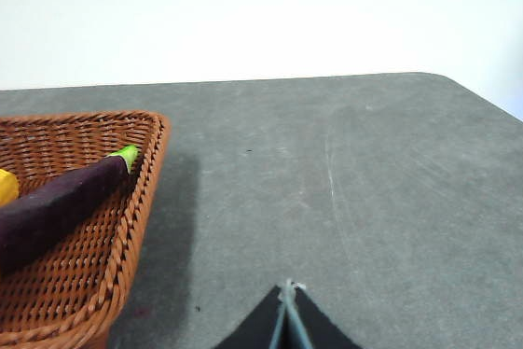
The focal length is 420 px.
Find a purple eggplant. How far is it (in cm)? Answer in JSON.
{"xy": [55, 212], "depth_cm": 30.1}
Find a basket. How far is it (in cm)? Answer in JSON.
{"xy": [74, 261], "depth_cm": 30.5}
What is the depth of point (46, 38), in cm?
63.0
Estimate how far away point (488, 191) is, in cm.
41.6
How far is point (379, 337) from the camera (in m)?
0.266
